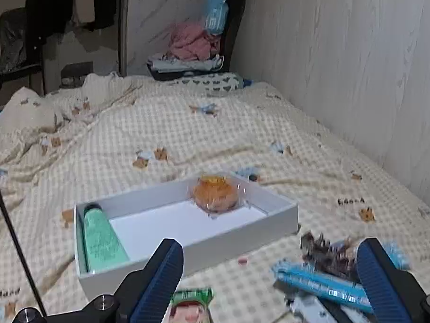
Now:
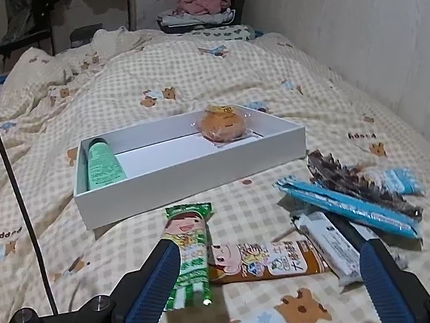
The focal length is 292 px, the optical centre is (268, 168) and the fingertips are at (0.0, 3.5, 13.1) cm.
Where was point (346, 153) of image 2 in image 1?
[336, 226]
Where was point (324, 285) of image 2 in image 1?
out of view
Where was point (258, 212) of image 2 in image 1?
[256, 295]
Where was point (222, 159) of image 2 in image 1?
[218, 242]
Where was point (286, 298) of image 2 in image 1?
out of view
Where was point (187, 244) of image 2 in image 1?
out of view
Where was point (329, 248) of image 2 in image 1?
out of view
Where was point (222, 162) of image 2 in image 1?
[218, 244]
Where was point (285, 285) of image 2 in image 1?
out of view
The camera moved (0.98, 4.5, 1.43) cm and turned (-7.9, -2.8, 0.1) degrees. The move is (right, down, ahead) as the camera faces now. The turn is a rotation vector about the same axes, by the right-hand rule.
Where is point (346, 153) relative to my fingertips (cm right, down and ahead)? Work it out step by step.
In image 1: (336, 226)
Lens distortion: too large to triangulate
Depth by eye ≈ 36.4 cm
Right of the camera ≈ 10.1 cm
Down from the camera ≈ -2.0 cm
Offset = (right, down, depth) - fingertips = (10.1, -2.0, 36.4) - (0.0, 3.5, 13.1) = (10.1, -5.5, 23.3) cm
Between the fingers? no
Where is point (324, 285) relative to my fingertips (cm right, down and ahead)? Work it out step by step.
In image 1: out of view, so can't triangulate
Depth by eye ≈ 18.6 cm
Right of the camera ≈ 3.8 cm
Down from the camera ≈ 8.0 cm
Offset = (right, down, depth) - fingertips = (3.8, 8.0, 18.6) - (0.0, 3.5, 13.1) = (3.8, 4.5, 5.5) cm
Between the fingers? no
